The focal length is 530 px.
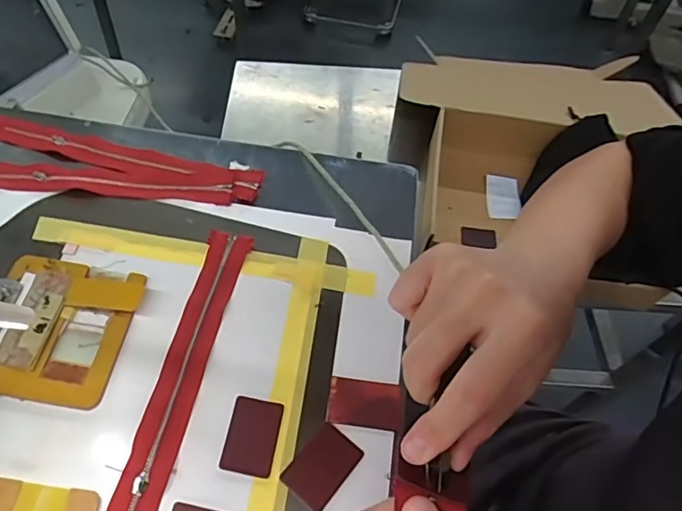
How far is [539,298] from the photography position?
0.246 metres

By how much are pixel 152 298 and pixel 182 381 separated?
3.05 inches

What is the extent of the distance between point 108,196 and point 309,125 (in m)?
0.518

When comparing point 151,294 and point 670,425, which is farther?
point 151,294

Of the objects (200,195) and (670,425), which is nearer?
(670,425)

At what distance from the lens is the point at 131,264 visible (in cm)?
43.4

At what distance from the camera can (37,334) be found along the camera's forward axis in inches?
15.10

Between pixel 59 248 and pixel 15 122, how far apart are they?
6.88 inches

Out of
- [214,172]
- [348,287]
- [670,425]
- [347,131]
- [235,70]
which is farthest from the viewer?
[235,70]

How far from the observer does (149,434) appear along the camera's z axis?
1.176ft

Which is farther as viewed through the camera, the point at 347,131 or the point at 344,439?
the point at 347,131

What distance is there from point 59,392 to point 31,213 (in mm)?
178

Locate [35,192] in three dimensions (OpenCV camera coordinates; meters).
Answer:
(-0.280, -0.058, 0.464)

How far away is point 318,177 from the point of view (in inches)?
19.84

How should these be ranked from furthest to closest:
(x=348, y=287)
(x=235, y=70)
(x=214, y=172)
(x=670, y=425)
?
1. (x=235, y=70)
2. (x=214, y=172)
3. (x=348, y=287)
4. (x=670, y=425)

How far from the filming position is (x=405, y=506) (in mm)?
239

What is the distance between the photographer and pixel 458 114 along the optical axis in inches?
34.30

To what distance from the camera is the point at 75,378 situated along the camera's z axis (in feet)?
1.222

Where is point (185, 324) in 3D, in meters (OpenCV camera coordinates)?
(-0.123, 0.055, 0.409)

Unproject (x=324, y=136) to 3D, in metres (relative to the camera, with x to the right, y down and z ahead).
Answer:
(-0.029, -0.209, 0.929)

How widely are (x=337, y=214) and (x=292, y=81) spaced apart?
0.666 meters

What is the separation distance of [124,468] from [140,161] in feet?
0.945

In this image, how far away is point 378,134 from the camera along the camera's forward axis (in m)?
0.940
